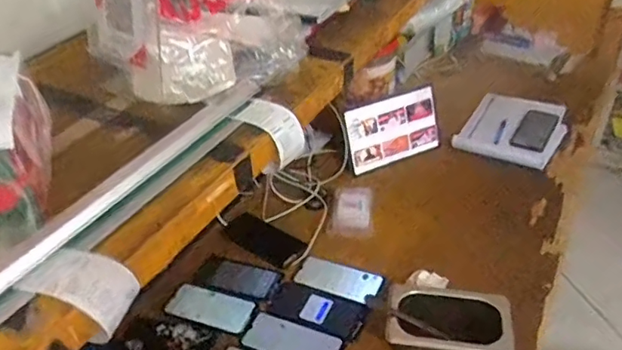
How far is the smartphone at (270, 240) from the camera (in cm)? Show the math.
Edge pixels: (233, 219), (299, 254)
Physical size across the line of sight ≈ 15.1 cm
Size in pixels = √((299 − 233)² + (254 − 219)²) = 75 px
Focal length ≈ 550 px
Depth = focal length × physical size ÷ size in pixels = 550 × 15.1 ÷ 75 = 110.7 cm
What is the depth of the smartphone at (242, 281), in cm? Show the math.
Edge pixels: (198, 269), (276, 289)
Physical size across the line of sight ≈ 15.0 cm
Size in pixels = √((276 − 198)² + (289 − 269)²) = 81 px
Depth = focal length × physical size ÷ size in pixels = 550 × 15.0 ÷ 81 = 101.9 cm
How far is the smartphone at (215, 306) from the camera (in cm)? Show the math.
Edge pixels: (172, 297), (249, 320)
Physical size across the line of sight ≈ 14.3 cm
Size in pixels = √((249 − 172)² + (320 − 297)²) = 80 px
Depth = focal length × physical size ÷ size in pixels = 550 × 14.3 ÷ 80 = 98.3 cm
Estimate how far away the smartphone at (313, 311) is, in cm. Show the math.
Edge pixels: (273, 295), (361, 327)
Physical size across the line of sight ≈ 16.4 cm
Size in pixels = √((361 − 273)² + (327 − 295)²) = 94 px
Depth = focal length × physical size ÷ size in pixels = 550 × 16.4 ÷ 94 = 96.0 cm
